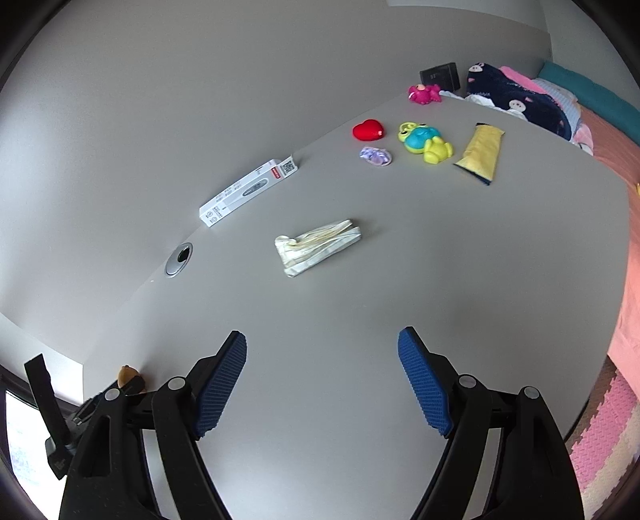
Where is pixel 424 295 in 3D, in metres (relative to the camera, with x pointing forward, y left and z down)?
(0.186, -0.084, 0.020)

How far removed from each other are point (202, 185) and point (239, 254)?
150 millimetres

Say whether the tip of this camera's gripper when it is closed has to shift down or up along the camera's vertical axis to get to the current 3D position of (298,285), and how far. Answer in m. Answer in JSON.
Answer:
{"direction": "up", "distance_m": 0.022}

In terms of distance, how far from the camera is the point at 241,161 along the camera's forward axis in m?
0.352

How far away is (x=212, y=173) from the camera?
0.337 metres

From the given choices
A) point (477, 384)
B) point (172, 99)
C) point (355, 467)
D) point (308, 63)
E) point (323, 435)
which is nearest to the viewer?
point (477, 384)

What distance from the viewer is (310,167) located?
34.6 centimetres

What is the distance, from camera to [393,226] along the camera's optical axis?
0.768 feet

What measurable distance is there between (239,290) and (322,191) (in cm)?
15.8

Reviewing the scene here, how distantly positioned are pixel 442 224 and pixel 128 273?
47.5 cm

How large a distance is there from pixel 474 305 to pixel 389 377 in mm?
86

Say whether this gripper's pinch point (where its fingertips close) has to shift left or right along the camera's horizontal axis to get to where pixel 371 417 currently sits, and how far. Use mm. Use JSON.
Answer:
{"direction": "right", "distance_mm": 35}

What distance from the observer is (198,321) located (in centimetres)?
25.9

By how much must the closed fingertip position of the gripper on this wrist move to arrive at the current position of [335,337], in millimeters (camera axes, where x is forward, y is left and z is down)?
(65, -10, 18)

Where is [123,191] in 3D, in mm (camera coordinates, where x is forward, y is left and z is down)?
(265, 297, -117)

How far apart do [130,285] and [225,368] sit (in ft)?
1.328

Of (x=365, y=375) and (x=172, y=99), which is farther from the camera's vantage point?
(x=172, y=99)

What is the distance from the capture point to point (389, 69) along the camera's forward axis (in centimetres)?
36.7

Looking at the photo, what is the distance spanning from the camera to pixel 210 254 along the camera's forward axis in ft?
1.051

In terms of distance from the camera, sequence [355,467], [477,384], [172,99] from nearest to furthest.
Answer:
[477,384]
[355,467]
[172,99]

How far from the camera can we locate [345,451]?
141 millimetres

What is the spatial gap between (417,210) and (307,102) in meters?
0.277

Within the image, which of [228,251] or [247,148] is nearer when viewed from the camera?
[228,251]

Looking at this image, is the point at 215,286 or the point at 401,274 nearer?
the point at 401,274

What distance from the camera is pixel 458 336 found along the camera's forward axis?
0.520 feet

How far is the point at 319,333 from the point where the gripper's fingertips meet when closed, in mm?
74

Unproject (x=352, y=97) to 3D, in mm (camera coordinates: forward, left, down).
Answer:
(377, -59, -324)
